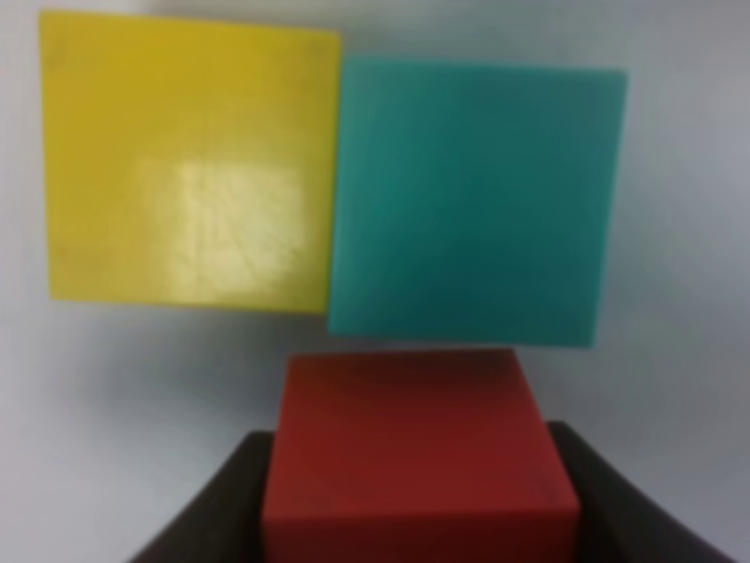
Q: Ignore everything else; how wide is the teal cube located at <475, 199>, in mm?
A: 37 millimetres
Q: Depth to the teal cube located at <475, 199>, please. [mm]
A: 94 millimetres
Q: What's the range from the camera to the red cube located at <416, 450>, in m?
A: 0.10 metres
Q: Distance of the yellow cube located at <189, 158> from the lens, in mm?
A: 96 millimetres
